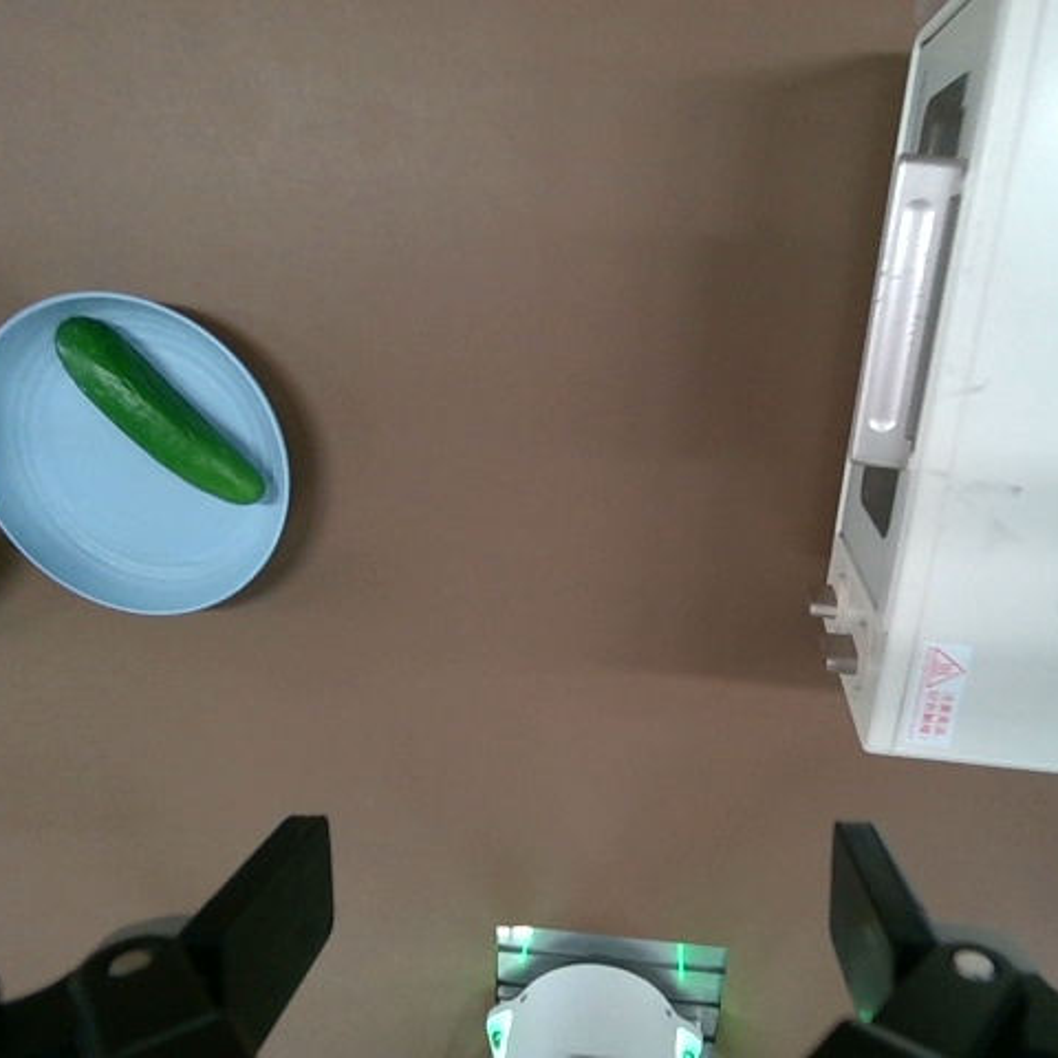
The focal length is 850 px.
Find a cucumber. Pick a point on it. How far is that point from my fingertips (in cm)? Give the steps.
Where the fingertips would meet: pixel (598, 822), depth ≈ 15.5 cm
Cucumber: pixel (104, 364), depth ≈ 55.3 cm
Ahead = object depth - fingertip depth = 55.3 - 15.5 = 39.8 cm
Right of the fingertips ≈ -35.0 cm
Down from the fingertips ≈ -16.2 cm
Distance = √(ahead² + right² + down²) = √(39.8² + (-35.0)² + (-16.2)²) = 55.4 cm
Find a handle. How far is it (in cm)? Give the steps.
Pixel: (929, 181)
Edge pixels: (873, 466), (932, 156)
Size in pixels = √((932 - 873)² + (466 - 156)²) = 316 px
Physical size ≈ 13.3 cm
Depth = focal length · physical size / size in pixels = 850 · 13.3 / 316 = 35.8 cm
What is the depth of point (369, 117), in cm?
52.9
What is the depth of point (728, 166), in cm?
52.9
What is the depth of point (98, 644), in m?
0.654
